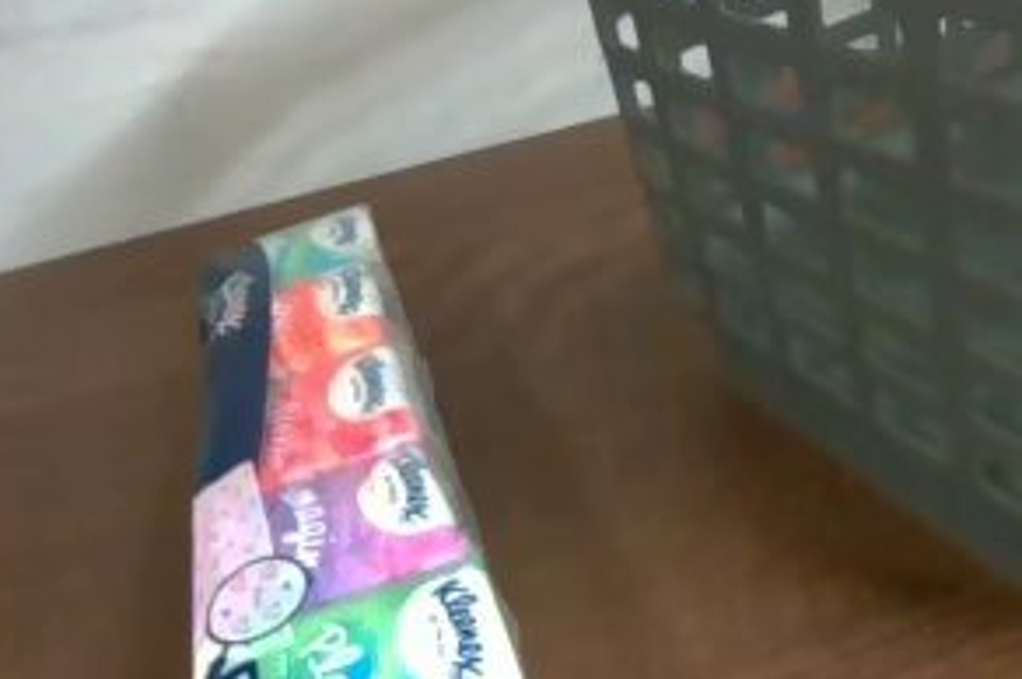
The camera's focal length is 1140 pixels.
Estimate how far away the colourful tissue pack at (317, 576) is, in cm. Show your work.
Physical span ≈ 7.1 cm
Edges: (193, 616), (473, 526)
Span in the image = √((473 - 193)² + (616 - 526)²) = 294 px
Depth = focal length × physical span / span in the image = 1140 × 7.1 / 294 = 27.5 cm
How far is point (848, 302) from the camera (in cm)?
29.6
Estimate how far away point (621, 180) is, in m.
0.571
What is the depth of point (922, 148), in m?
0.240
